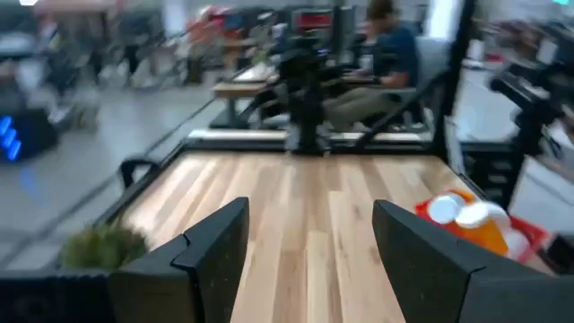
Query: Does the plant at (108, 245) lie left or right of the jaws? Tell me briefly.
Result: It's left for the plant at (108, 245).
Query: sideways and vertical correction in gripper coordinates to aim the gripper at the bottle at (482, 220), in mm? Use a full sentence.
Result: It's 249 mm right and 146 mm down in the gripper's frame.
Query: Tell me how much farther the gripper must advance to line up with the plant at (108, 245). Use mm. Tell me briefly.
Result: Roughly 187 mm.
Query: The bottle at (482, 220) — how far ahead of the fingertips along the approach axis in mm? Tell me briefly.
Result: About 241 mm, forward only.
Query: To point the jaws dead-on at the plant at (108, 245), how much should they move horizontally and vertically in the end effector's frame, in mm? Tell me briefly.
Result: Shift 221 mm left and 149 mm down.
